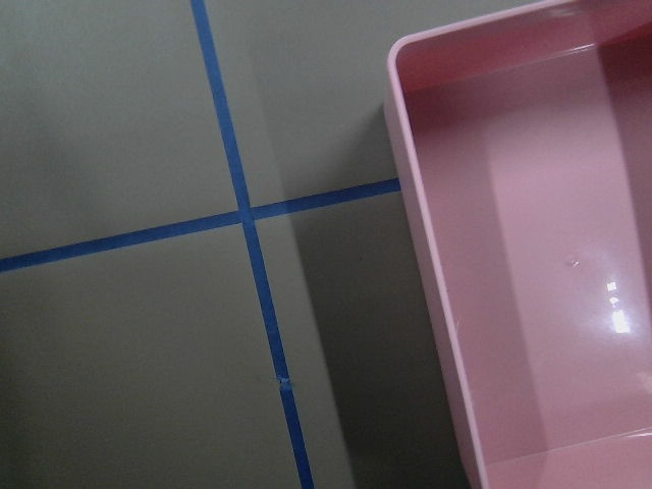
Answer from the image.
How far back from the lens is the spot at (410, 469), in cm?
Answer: 37 centimeters
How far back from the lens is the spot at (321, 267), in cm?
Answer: 35 centimeters
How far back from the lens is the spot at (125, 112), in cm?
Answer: 34 centimeters
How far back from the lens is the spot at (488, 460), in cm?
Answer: 37 centimeters
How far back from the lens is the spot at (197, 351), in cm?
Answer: 36 centimeters
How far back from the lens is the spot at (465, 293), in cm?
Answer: 36 centimeters
